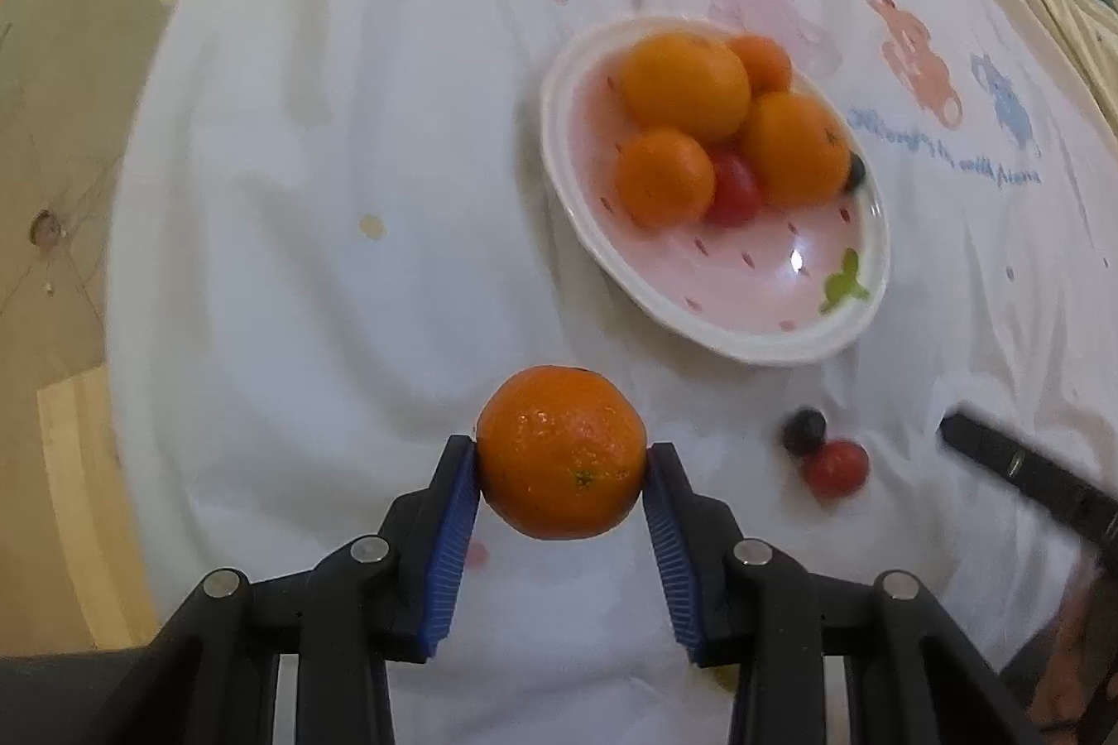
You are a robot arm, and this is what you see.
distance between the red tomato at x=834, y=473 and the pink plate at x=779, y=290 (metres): 0.093
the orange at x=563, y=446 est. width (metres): 0.038
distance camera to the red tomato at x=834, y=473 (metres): 0.196
